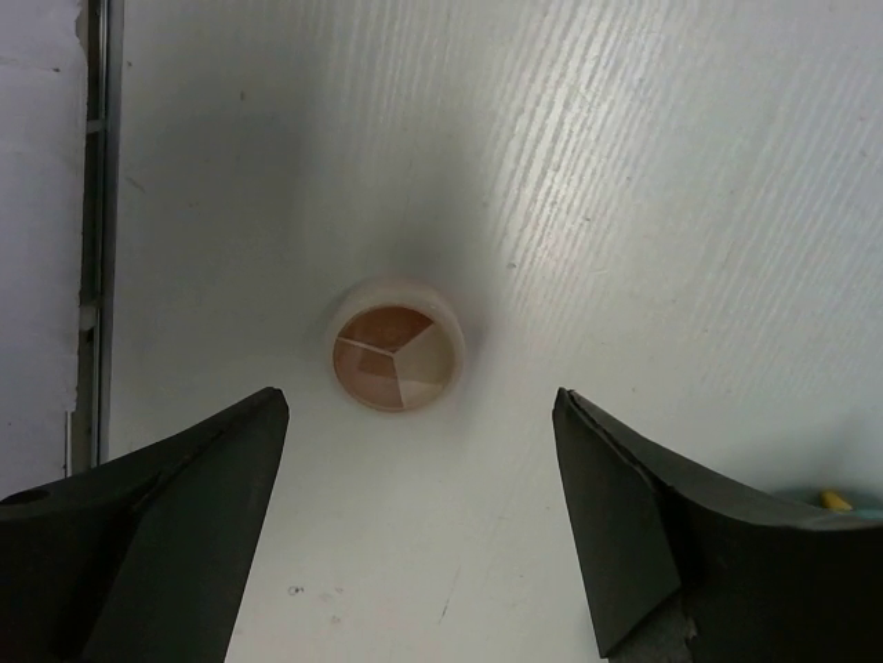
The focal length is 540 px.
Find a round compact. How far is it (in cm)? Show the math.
Pixel: (396, 352)
Edge pixels: (398, 279), (398, 412)
Apparent span = 412 − 279 = 133 px
True span ≈ 4.7 cm
Distance from the camera = focal length × true span ÷ apparent span = 540 × 4.7 ÷ 133 = 19.1 cm
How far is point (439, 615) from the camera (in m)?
0.259
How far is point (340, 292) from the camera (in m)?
0.192
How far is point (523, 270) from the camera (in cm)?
19.1
